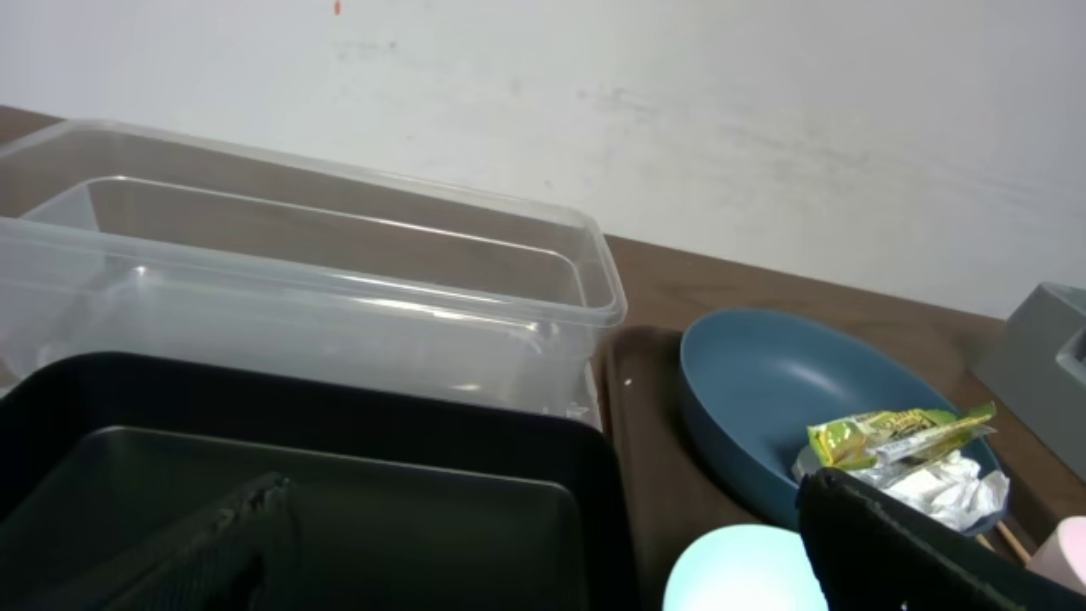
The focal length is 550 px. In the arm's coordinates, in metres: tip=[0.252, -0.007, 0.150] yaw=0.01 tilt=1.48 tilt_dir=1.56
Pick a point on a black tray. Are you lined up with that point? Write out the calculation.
Black tray: pixel (391, 493)
Spot straight below the gripper: below the image
Error right in the image ≈ -0.040 m
Error up in the image ≈ 0.122 m
Image right, in the arm's axes = (cos(yaw), sin(yaw)) = (cos(0.01), sin(0.01)) = (1.000, 0.010)
Image up, in the arm's axes = (-sin(yaw), cos(yaw)) = (-0.010, 1.000)
Move = error right * image right + error up * image up = -0.040 * (1.000, 0.010) + 0.122 * (-0.010, 1.000) = (-0.041, 0.122) m
New position = tip + move = (0.252, -0.007) + (-0.041, 0.122) = (0.211, 0.115) m
Distance to move = sqrt((-0.041)^2 + 0.122^2) = 0.129 m
Lined up (within 0.02 m)? 0.129 >= 0.02, so no
